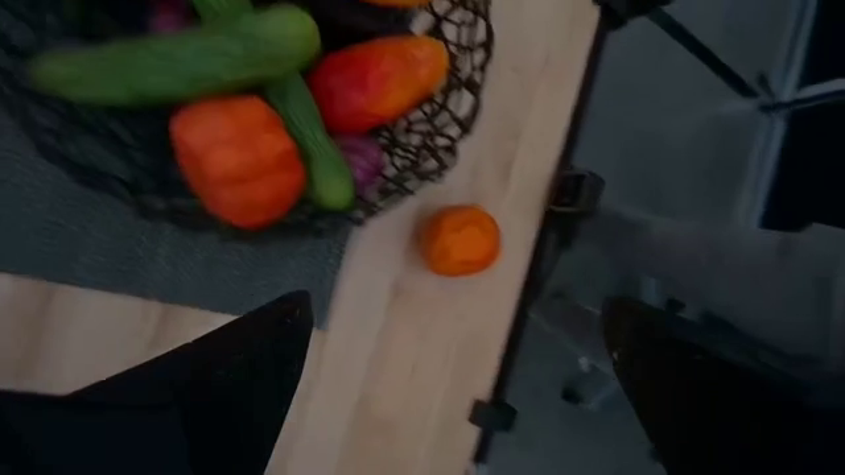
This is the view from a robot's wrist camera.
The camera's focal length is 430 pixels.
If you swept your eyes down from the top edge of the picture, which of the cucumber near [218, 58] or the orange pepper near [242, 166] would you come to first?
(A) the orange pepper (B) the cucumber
B
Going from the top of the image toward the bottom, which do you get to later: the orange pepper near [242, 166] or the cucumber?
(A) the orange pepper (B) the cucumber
A
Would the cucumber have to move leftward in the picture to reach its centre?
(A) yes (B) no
B
